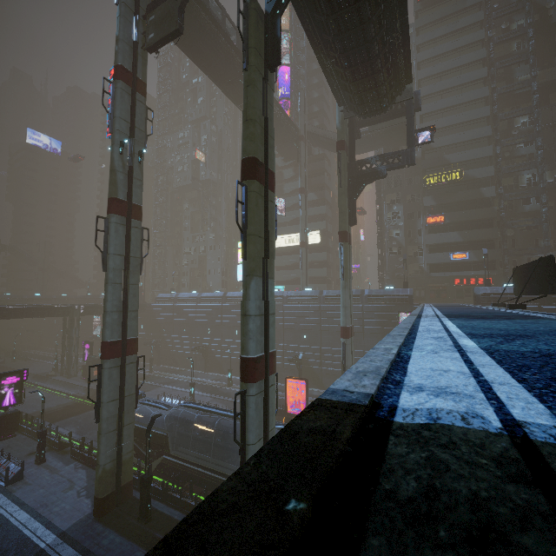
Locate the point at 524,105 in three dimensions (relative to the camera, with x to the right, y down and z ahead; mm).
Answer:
(37874, -26518, 42750)

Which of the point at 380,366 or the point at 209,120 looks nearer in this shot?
the point at 380,366

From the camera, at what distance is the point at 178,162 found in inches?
2862

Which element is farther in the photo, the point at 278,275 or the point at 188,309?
the point at 278,275

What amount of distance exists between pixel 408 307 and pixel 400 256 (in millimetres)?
13846

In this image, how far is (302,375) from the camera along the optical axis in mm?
40938

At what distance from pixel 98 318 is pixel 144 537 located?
61630mm

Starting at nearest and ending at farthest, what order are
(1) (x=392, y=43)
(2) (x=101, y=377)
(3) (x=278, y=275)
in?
1. (2) (x=101, y=377)
2. (1) (x=392, y=43)
3. (3) (x=278, y=275)

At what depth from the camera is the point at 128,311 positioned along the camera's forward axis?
1811cm

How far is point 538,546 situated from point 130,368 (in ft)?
68.6

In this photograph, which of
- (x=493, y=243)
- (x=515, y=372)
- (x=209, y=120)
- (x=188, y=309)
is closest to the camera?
(x=515, y=372)

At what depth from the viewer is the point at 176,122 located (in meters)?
78.5

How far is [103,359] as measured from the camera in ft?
55.2

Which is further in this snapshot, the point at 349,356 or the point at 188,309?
the point at 188,309

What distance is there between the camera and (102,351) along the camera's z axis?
1695 cm

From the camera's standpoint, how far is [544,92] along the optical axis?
4100cm

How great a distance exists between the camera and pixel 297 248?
186ft

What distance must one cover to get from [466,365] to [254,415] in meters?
11.1

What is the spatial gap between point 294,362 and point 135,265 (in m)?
29.0

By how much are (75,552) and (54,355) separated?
215 feet

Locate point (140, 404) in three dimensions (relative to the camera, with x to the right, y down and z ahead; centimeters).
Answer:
(-1184, 1087, 2391)

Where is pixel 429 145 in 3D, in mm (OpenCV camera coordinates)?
(23772, -20775, 43594)

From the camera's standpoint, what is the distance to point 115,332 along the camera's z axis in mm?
17359
